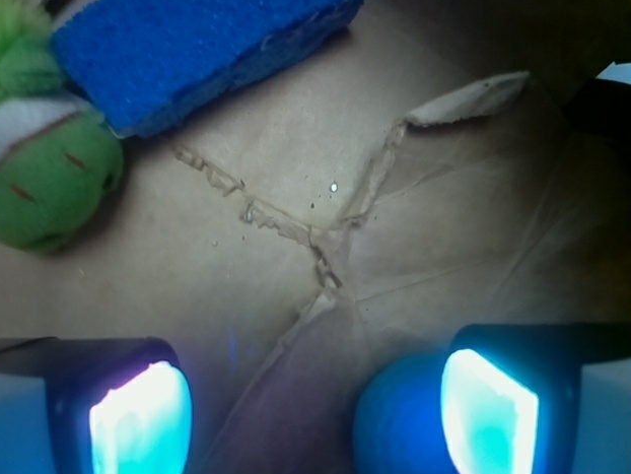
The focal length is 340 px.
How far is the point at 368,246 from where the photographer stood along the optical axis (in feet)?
0.306

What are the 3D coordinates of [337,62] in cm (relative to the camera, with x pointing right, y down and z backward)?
(0.6, -4.9, -9.3)

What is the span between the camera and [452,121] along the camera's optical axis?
88mm

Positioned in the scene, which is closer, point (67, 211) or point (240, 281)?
point (67, 211)

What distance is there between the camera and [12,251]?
3.24 inches

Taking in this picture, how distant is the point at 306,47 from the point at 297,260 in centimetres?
5.7

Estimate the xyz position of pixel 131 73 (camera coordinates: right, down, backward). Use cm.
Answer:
(-3.9, -3.5, -6.8)

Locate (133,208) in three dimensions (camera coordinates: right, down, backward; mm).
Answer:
(-49, -8, -87)

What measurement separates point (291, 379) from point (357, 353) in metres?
0.020

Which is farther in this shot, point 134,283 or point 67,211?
point 134,283

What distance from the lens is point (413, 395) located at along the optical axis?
77 mm

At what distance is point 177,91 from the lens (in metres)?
0.070

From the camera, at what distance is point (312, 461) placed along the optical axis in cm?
9.1

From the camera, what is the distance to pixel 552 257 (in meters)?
0.095

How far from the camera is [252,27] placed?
71mm

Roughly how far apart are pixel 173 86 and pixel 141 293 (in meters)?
0.054

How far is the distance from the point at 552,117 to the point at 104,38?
11.5 cm

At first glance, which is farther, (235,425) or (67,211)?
(235,425)

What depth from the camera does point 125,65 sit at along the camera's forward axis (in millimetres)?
67

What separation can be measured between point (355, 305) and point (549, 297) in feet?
0.183
